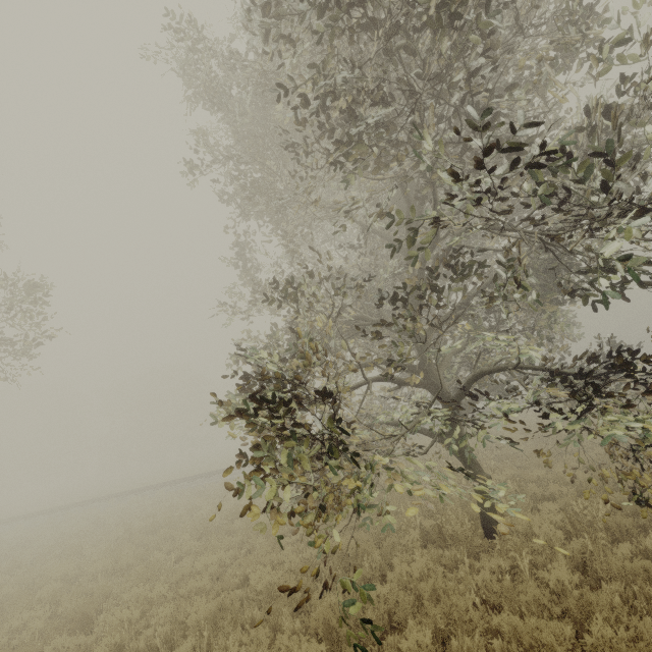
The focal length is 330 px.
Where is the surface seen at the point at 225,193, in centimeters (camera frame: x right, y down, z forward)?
(-318, -422, 1034)

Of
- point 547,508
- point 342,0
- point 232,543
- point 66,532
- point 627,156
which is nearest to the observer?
point 627,156

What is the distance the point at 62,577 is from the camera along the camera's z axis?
10477mm

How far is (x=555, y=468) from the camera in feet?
36.0

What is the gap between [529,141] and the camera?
5.34 metres

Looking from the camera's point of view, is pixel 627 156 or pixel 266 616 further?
pixel 266 616

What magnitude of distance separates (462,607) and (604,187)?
5812 millimetres

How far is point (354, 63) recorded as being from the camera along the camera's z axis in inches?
154

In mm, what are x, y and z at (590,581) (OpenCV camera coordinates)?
(4432, 4278, 5465)

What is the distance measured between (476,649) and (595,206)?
5556 millimetres

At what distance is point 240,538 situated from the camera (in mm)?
10344

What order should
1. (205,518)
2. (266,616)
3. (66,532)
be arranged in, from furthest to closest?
(66,532) → (205,518) → (266,616)

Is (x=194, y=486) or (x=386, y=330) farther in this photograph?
(x=194, y=486)

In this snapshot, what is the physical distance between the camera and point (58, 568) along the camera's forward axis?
10508 millimetres

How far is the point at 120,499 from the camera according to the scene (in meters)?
23.2

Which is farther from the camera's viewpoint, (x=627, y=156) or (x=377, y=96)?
(x=377, y=96)

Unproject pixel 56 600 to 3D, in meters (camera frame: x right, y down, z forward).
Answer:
(-6.98, 7.11, 8.45)

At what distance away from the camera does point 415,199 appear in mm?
7492

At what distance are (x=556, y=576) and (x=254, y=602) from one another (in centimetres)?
568

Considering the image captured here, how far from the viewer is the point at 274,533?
11.7 feet
